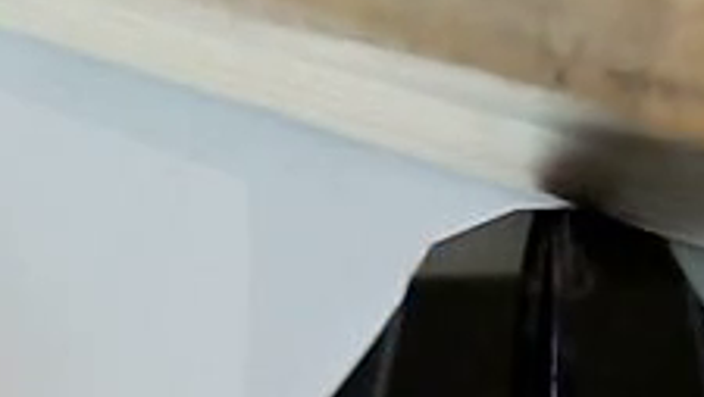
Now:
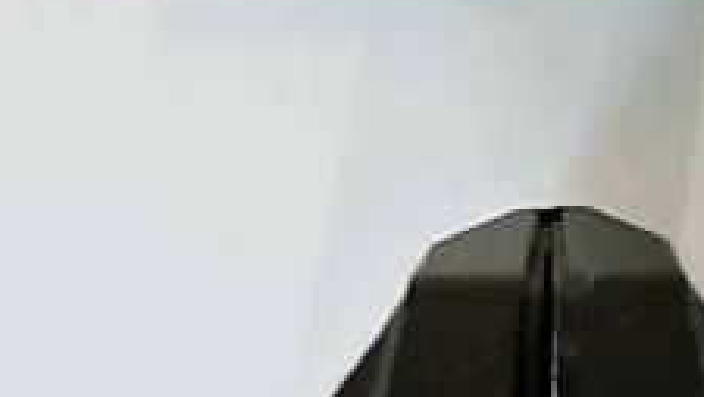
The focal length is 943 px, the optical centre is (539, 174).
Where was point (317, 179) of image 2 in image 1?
[34, 294]
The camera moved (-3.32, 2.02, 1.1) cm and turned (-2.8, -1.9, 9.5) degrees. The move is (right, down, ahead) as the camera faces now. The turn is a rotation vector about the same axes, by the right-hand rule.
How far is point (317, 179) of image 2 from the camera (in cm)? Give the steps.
Match in image 1: (34, 294)
Lens distortion: small
With the camera's turn undone = (34, 294) rotated by (2.8, 1.9, -9.5) degrees = (99, 323)
Shift in x = 99 - 317 = -218 px
Pixels from centre = 99 - 539 = -440 px
Depth = (focal length * move right - pixels from centre * move ahead) / shift = (943 * (-3.32) - (-440) * 1.1) / (-218) = (-3130.76 - (-484)) / (-218) = -2646.76 / (-218) = 12.1 cm
